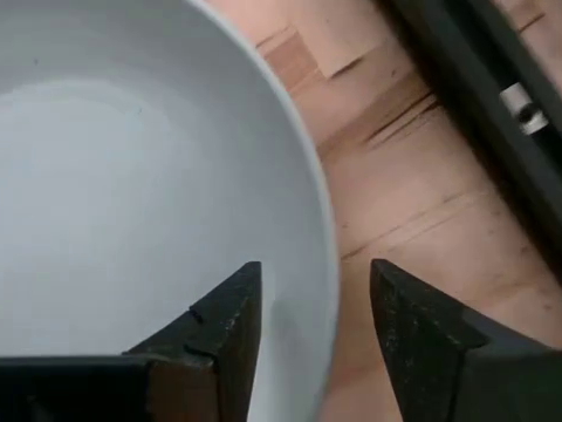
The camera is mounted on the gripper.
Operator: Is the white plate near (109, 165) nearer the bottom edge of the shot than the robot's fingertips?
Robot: no
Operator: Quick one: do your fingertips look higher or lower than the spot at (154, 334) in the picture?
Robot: higher
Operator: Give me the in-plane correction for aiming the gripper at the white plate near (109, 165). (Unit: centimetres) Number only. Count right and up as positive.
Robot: (-7.2, 2.4)
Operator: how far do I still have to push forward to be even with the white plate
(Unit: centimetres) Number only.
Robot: 3.7
